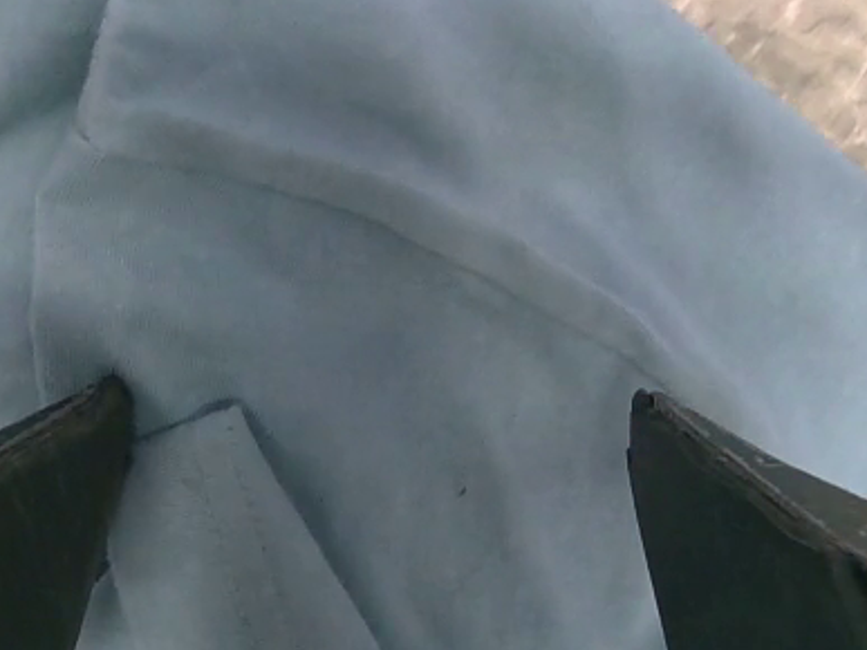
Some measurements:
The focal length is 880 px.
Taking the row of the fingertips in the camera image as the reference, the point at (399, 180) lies above it.
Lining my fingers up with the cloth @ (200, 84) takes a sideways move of 3 cm left.
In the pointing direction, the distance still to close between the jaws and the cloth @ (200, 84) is 3 cm.
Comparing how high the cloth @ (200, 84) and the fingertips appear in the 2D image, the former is higher.
